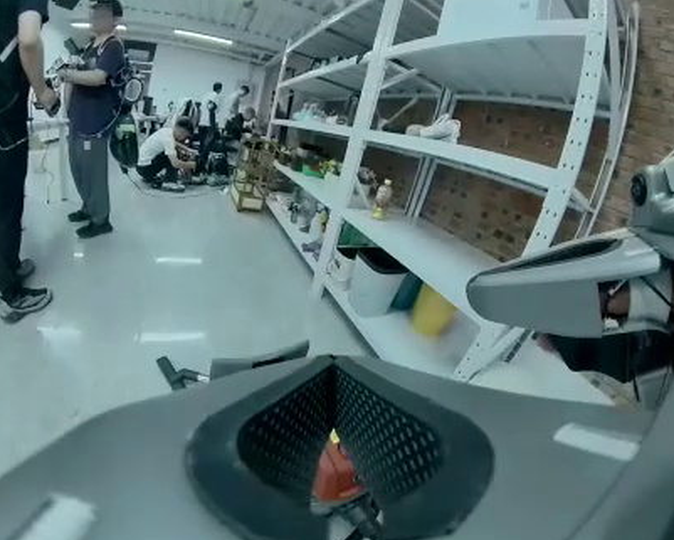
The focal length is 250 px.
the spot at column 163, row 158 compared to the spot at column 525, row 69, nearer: the spot at column 525, row 69
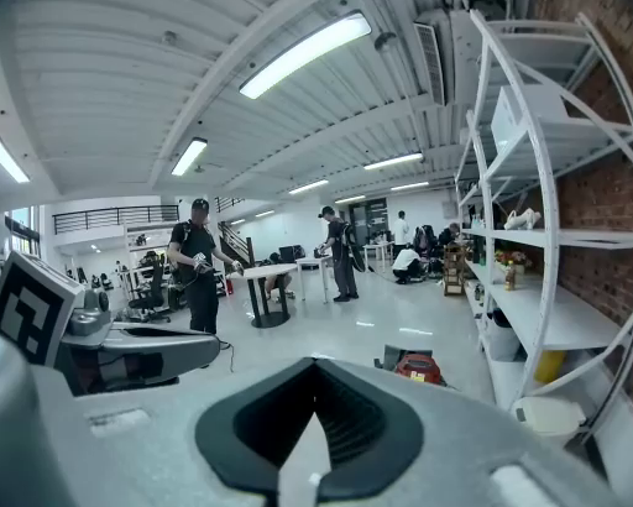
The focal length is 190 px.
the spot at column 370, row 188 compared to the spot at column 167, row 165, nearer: the spot at column 167, row 165
